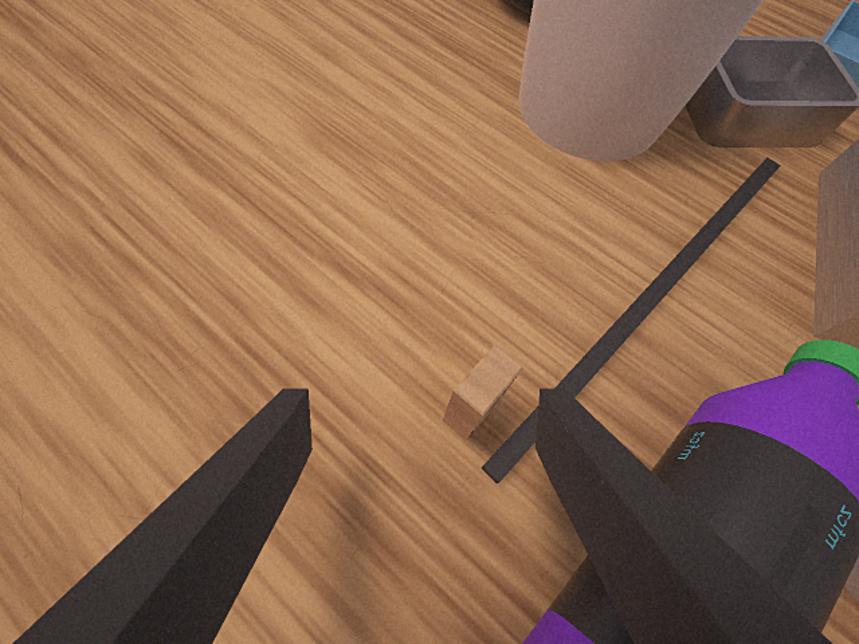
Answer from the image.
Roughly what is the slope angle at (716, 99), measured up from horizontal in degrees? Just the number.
90
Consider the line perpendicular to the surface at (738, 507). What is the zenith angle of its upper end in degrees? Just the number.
27
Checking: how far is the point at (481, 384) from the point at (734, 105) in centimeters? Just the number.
26.6
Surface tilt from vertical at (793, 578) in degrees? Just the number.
80
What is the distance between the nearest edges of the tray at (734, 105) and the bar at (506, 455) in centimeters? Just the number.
1.6
